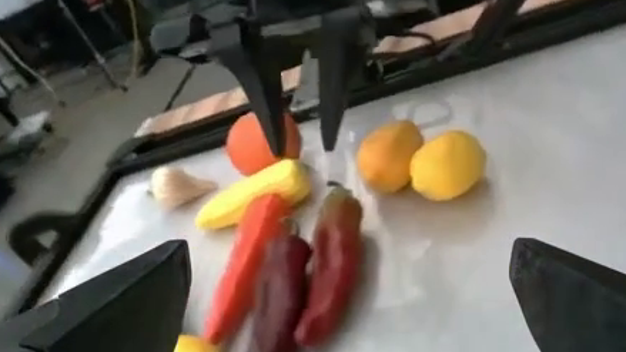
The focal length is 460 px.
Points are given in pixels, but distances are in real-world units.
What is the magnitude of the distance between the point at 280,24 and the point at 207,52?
5.0 cm

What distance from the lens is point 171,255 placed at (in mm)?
95

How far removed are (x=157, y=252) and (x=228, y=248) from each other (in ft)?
1.12

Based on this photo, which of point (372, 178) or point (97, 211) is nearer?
point (372, 178)

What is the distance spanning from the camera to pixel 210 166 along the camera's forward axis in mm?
577

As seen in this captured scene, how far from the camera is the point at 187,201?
52.6 centimetres

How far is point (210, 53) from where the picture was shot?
0.952ft

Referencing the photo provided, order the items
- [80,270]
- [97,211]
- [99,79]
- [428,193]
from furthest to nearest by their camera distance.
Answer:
[99,79], [97,211], [80,270], [428,193]

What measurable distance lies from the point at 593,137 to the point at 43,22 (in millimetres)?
5255

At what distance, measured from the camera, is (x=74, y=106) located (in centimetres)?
446.5

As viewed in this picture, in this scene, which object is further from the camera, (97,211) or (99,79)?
(99,79)

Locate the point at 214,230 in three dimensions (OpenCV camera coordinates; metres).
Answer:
(-0.099, 0.055, 0.464)

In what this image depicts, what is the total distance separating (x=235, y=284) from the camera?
350mm

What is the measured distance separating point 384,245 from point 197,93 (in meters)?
3.19

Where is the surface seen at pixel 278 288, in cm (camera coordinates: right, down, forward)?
(-2.4, 7.8, 31.7)

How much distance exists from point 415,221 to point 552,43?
0.27 meters

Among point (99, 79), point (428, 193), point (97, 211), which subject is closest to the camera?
point (428, 193)

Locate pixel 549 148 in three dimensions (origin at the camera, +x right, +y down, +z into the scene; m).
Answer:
(0.191, -0.022, 0.373)

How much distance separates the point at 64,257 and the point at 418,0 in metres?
0.48

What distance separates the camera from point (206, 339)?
327 millimetres

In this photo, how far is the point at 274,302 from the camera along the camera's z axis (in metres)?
0.31

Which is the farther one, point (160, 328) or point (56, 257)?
point (56, 257)

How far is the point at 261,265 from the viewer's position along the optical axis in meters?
0.34
